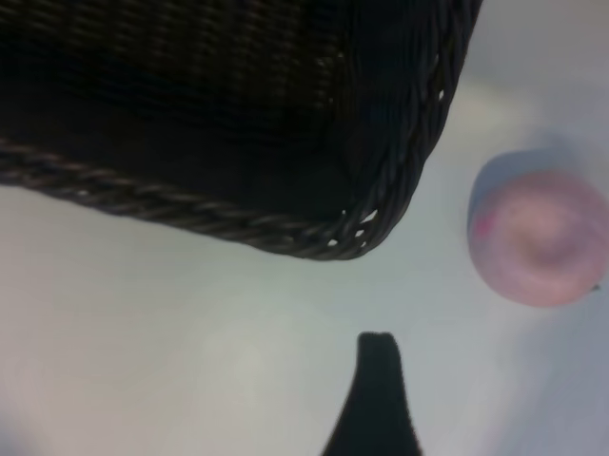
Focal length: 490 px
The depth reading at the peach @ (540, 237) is 7.5 inches.
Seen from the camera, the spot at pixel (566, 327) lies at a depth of 8.5 inches.
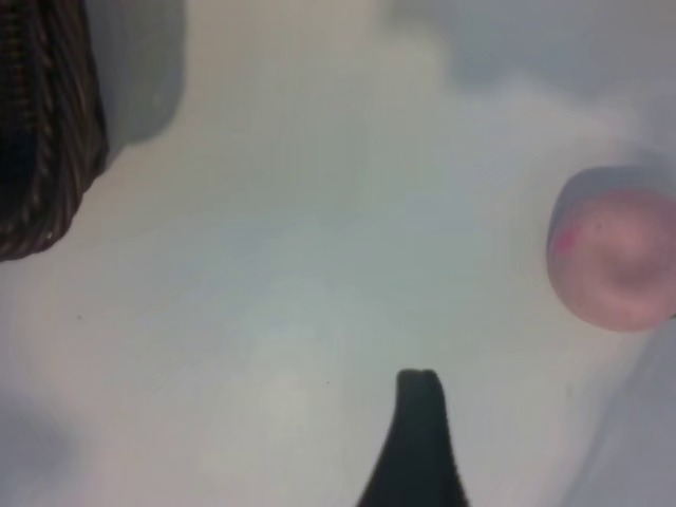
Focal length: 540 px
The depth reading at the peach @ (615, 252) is 7.9 inches.
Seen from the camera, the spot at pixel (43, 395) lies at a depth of 9.4 inches.
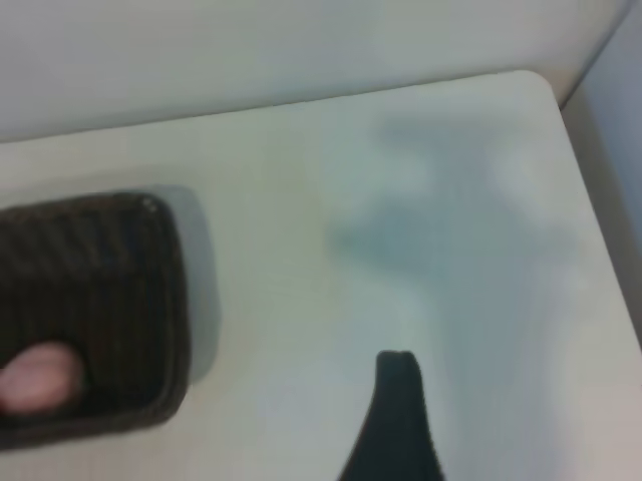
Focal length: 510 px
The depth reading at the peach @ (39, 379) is 17.6 inches.
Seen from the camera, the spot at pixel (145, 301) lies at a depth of 18.8 inches.
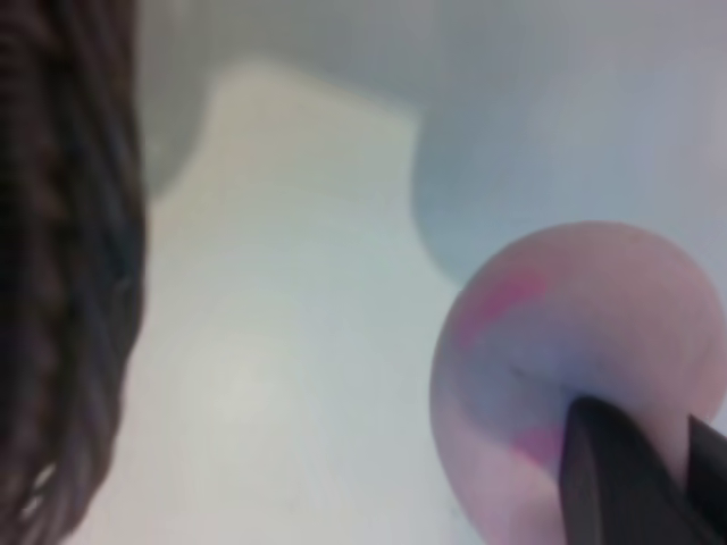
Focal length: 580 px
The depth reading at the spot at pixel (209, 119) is 3.6 inches.
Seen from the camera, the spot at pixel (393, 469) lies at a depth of 4.4 inches.
